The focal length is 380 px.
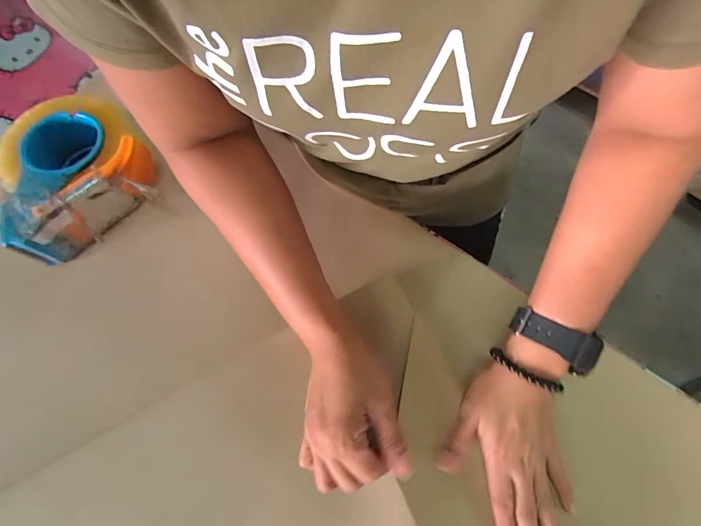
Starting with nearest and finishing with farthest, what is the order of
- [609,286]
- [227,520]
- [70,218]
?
[609,286] → [227,520] → [70,218]

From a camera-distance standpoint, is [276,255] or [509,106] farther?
[276,255]

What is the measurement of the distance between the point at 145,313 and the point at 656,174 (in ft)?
1.663

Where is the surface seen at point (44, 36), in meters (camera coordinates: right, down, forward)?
(-0.396, -0.295, 0.502)

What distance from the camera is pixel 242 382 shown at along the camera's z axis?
0.365m

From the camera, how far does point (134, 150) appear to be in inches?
15.67

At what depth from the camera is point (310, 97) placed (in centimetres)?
22.4

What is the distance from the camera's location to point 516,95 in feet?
0.659

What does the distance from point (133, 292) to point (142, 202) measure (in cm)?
10.0

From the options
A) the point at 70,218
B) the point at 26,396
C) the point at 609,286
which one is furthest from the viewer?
the point at 26,396

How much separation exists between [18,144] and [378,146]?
0.364 m

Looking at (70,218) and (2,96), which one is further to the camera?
(2,96)

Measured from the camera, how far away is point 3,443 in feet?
1.273

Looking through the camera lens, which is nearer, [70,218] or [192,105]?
[192,105]

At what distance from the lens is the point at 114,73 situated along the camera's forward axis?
0.871 ft

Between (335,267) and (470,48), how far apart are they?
0.270 metres

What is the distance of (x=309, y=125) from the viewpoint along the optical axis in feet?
0.824

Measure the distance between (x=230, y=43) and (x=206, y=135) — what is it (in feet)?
0.420

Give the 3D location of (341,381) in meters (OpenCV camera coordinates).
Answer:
(-0.007, 0.088, 0.285)

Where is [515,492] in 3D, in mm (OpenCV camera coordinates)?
(132, 182, 299)

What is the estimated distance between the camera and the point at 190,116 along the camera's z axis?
304mm

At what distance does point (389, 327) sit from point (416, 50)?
8.97 inches

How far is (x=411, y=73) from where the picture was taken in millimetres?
199
